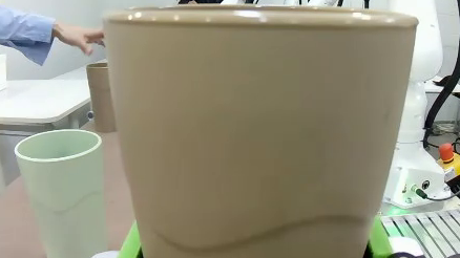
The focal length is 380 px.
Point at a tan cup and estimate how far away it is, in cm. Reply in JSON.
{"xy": [249, 109], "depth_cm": 6.5}
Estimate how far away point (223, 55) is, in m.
0.062
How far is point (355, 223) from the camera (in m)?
0.081
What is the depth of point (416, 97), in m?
0.736
